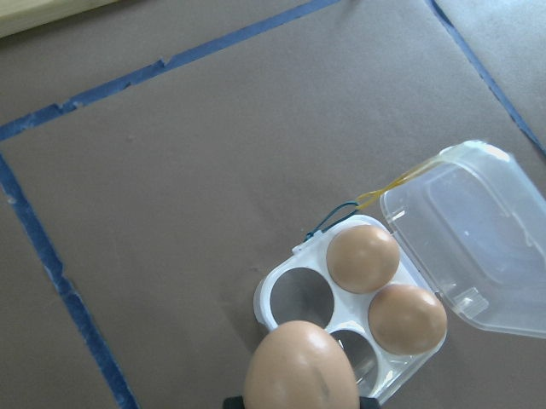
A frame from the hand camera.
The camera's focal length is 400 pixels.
viewer distance to the surface at (35, 141):
26.7 cm.
farther item, the surface at (207, 58) vs the surface at (149, 339):
The surface at (207, 58).
camera-nearest of the surface at (455, 112) and the surface at (241, 198):
The surface at (241, 198).
the surface at (178, 158) observed depth:
28.8 cm.
camera depth of the surface at (95, 188):
26.8 cm.
dist the surface at (455, 112) to the surface at (241, 198):
21.8 cm.
the surface at (95, 188) to the surface at (35, 141) dist:
5.2 cm.
